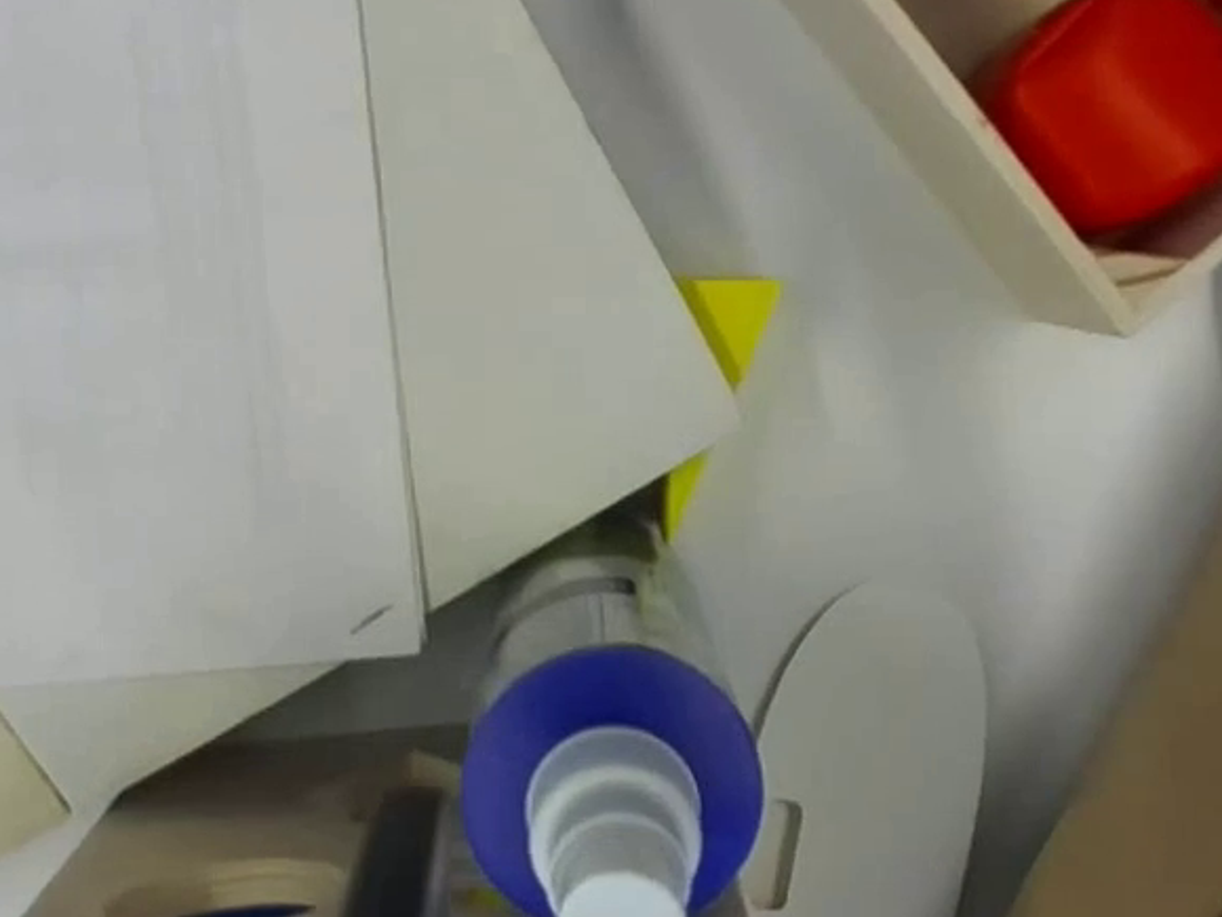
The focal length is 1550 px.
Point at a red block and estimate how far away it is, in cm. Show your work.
Pixel: (1117, 95)
Opposite edges: (1057, 7), (1195, 191)
Span in the image = √((1195 - 1057)² + (191 - 7)²) = 230 px
Real span ≈ 4.8 cm
Depth = focal length · real span / span in the image = 1550 · 4.8 / 230 = 32.3 cm
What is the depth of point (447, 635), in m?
0.387
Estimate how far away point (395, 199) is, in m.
0.334
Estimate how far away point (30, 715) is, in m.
0.355
